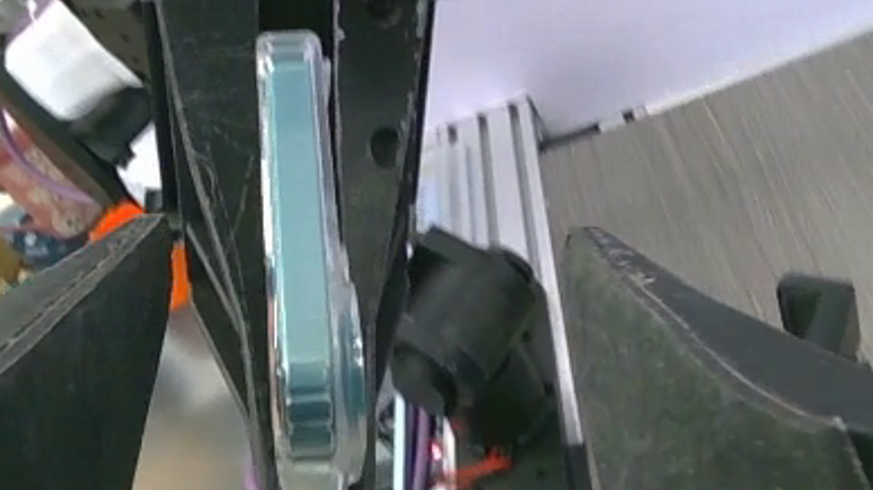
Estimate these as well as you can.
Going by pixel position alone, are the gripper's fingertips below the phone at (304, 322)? No.
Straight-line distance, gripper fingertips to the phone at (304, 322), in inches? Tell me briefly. Straight-line range from the fingertips to the phone at (304, 322): 1.0 inches.
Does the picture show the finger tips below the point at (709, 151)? Yes.
